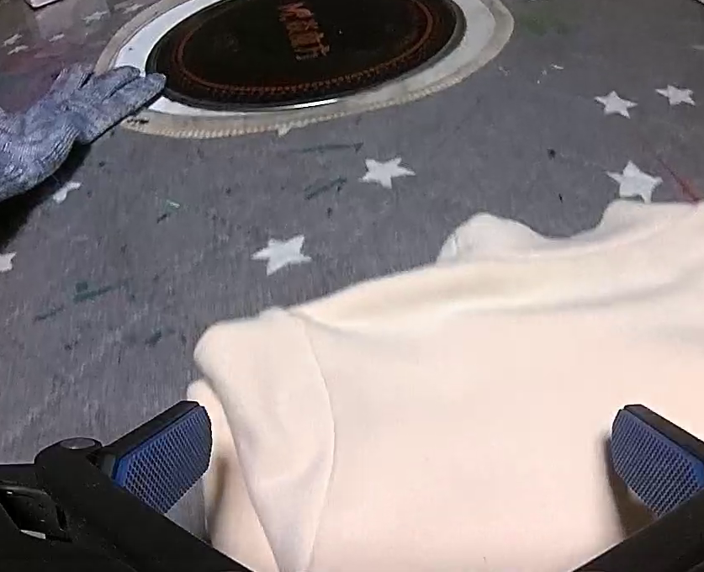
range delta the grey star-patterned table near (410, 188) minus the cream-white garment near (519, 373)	0.104 meters.
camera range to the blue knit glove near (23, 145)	0.331 meters.
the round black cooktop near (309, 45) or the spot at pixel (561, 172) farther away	The round black cooktop near (309, 45).
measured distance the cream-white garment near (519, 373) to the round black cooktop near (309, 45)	0.316 meters.
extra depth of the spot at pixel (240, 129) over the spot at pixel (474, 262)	0.126 meters.
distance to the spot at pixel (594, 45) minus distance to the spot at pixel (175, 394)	0.158 meters.
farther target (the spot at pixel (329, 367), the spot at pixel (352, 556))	The spot at pixel (329, 367).
